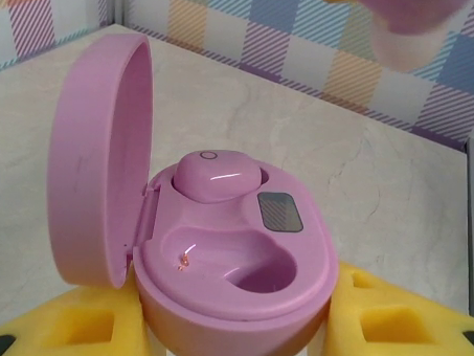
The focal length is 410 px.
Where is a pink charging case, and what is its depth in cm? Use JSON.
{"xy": [224, 238], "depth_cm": 7.8}
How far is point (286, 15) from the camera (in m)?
0.75
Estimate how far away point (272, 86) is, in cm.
74.3
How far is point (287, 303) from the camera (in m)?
0.07
